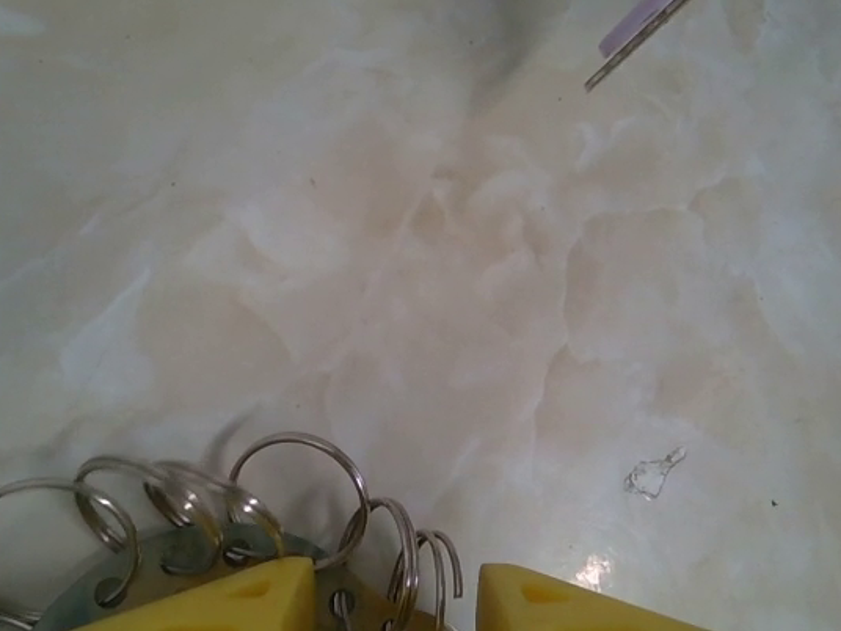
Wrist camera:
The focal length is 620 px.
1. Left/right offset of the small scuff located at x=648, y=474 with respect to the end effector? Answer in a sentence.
Compared with the fingertips, the small scuff located at x=648, y=474 sits off to the side by 50 millimetres right.
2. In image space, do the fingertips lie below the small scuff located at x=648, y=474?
Yes.
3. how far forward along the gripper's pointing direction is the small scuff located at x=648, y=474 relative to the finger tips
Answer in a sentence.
Along the tool axis, the small scuff located at x=648, y=474 sits beyond the tool tip by 32 millimetres.
